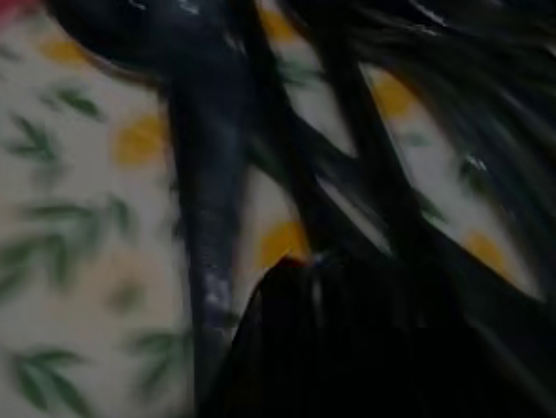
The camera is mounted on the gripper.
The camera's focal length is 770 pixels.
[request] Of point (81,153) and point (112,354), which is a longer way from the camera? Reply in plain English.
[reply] Between point (81,153) and point (112,354), the object deeper in the scene is point (81,153).
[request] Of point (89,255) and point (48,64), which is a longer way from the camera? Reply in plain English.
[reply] Between point (89,255) and point (48,64), the object deeper in the scene is point (48,64).
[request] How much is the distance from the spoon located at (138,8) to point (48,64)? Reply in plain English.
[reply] Measured point to point, the spoon located at (138,8) and point (48,64) are 0.036 m apart.
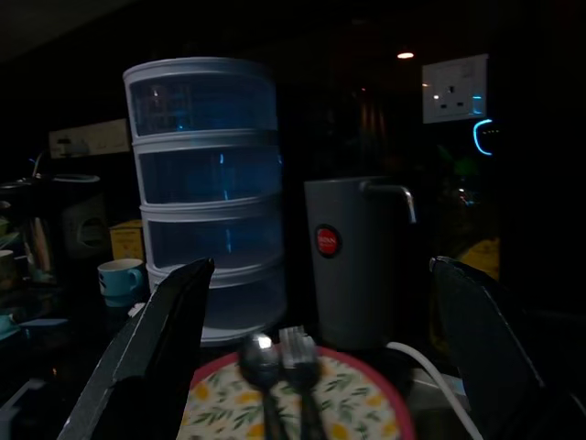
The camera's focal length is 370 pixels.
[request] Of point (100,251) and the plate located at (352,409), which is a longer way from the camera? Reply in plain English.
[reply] Between point (100,251) and the plate located at (352,409), the object deeper in the scene is point (100,251).
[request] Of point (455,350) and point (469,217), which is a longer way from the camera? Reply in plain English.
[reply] Between point (455,350) and point (469,217), the object deeper in the scene is point (469,217).
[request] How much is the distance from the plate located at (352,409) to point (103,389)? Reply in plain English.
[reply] Measured point to point, the plate located at (352,409) and point (103,389) are 0.300 m apart.
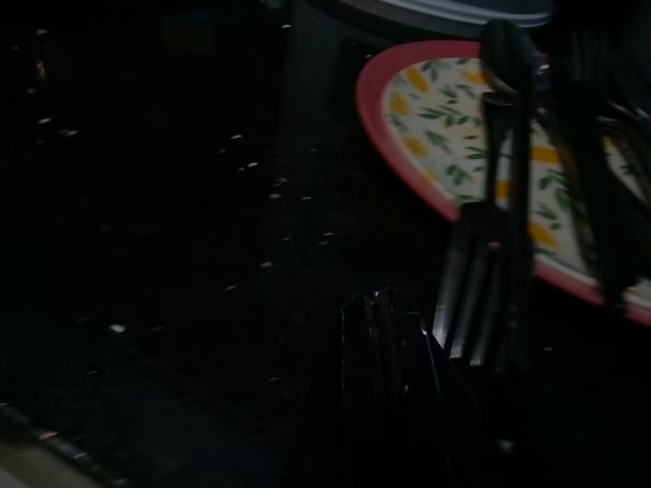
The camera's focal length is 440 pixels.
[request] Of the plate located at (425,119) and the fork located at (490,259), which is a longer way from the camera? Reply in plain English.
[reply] Between the plate located at (425,119) and the fork located at (490,259), the object deeper in the scene is the plate.
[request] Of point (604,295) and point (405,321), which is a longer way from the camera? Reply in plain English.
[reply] Between point (604,295) and point (405,321), the object deeper in the scene is point (604,295).
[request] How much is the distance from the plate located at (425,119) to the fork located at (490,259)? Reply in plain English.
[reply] Measured point to point, the plate located at (425,119) and the fork located at (490,259) are 0.109 m apart.
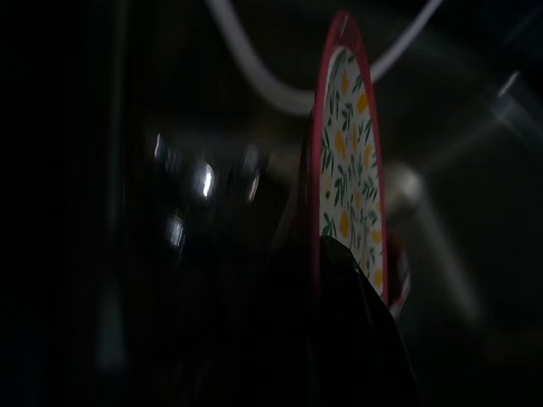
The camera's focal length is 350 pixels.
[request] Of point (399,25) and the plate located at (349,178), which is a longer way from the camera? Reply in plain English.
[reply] Between point (399,25) and the plate located at (349,178), the object deeper in the scene is point (399,25).
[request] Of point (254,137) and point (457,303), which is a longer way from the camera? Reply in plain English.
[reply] Between point (254,137) and point (457,303), the object deeper in the scene is point (457,303).
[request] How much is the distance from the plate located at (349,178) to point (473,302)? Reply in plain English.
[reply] Measured point to point, the plate located at (349,178) and point (473,302) are 0.406 m apart.
